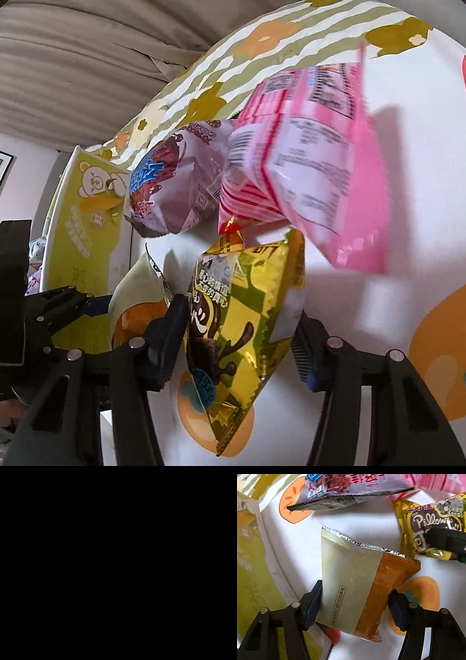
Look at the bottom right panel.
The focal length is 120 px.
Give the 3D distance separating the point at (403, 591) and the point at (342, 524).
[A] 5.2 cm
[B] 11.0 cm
[B]
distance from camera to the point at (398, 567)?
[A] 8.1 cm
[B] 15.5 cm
[A]
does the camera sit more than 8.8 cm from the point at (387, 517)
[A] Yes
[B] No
[A]
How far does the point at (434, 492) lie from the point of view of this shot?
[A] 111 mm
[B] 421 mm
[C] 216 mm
[A]
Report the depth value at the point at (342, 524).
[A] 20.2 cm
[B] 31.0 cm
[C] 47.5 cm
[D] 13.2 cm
[D]
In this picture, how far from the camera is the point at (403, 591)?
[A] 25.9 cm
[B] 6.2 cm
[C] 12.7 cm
[C]
